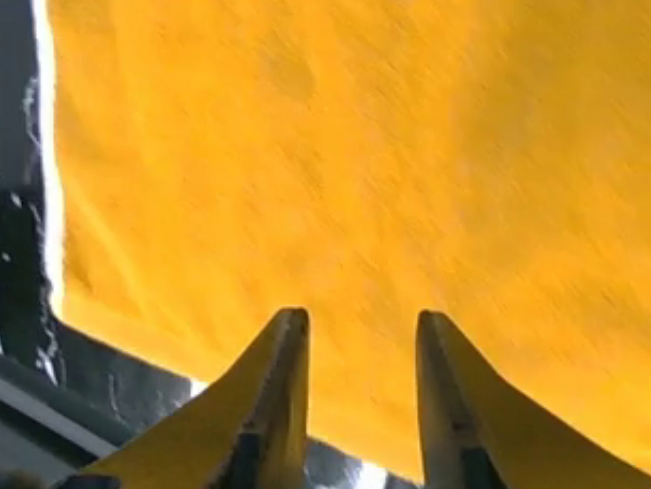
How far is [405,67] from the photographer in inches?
8.79

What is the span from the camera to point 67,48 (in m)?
0.294

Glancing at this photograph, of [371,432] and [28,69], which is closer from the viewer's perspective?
[371,432]

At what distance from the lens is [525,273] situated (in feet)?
0.748

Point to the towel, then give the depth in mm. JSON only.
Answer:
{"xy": [491, 61], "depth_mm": 210}

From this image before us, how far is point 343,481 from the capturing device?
302mm

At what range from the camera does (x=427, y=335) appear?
0.424 ft

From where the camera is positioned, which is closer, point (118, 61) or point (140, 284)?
point (118, 61)

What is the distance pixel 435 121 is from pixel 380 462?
4.62 inches

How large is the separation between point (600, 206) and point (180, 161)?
13.8cm

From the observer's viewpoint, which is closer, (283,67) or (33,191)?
(283,67)

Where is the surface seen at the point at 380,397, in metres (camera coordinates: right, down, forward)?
(0.018, 0.048, 0.267)

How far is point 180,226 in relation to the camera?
0.954 ft

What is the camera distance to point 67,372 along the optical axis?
0.365 m

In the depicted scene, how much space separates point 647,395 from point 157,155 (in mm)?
172

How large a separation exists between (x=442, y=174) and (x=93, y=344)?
0.184 meters

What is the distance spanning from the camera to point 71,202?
321 mm

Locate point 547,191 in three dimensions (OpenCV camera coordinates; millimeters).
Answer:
(58, -14, 216)
